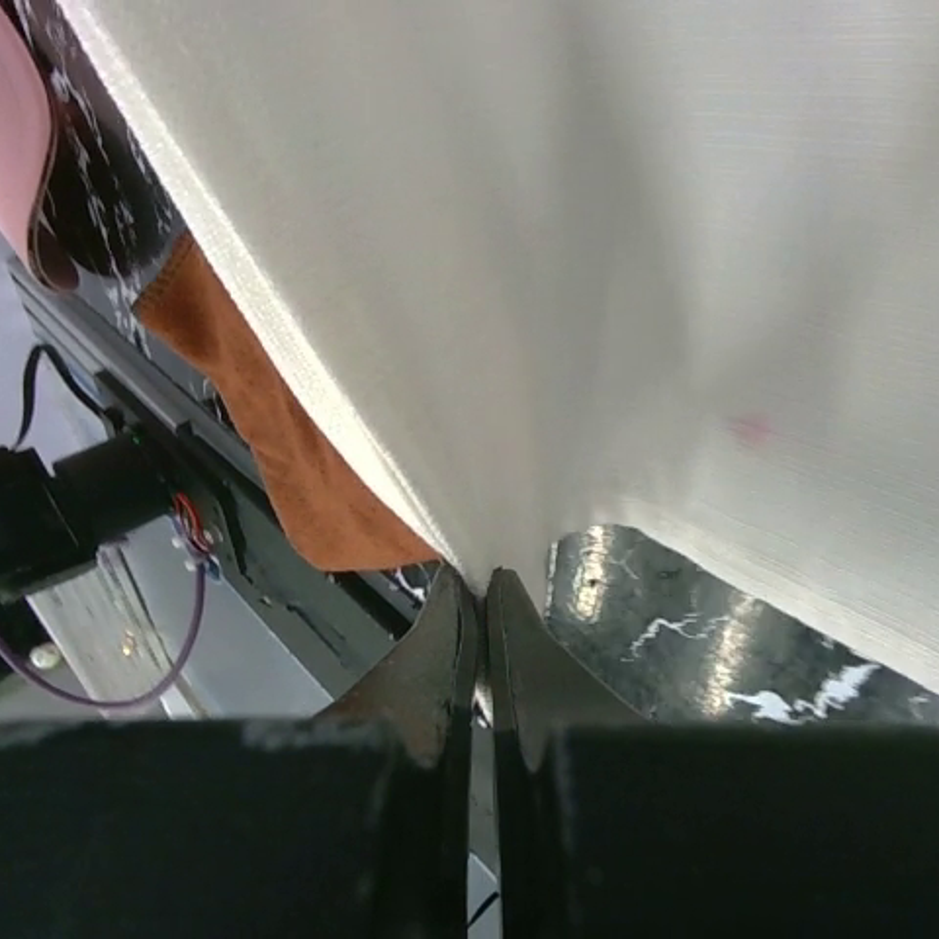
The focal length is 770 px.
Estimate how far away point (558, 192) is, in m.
0.154
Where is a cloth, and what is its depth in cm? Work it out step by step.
Location: (339, 527)
Edges: (156, 280), (378, 567)
Apparent size = √((378 - 156)² + (567 - 280)²) = 363 px
Actual size ≈ 13.6 cm
Depth = focal length × actual size / apparent size = 770 × 13.6 / 363 = 28.8 cm
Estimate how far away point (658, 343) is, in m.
0.162
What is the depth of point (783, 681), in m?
0.183
